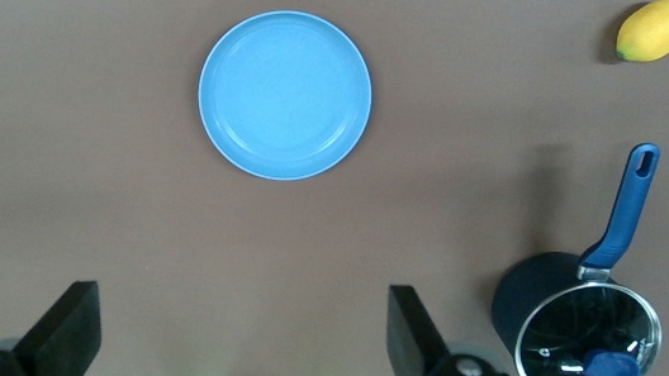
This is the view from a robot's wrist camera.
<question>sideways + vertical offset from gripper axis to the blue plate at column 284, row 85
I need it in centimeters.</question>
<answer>right: 1.9, up: 5.0</answer>
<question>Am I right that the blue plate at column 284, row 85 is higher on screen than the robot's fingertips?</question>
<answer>yes</answer>
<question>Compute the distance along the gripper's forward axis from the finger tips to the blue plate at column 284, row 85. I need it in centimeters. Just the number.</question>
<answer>42.4</answer>
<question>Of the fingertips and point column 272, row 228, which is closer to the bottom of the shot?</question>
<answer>the fingertips</answer>
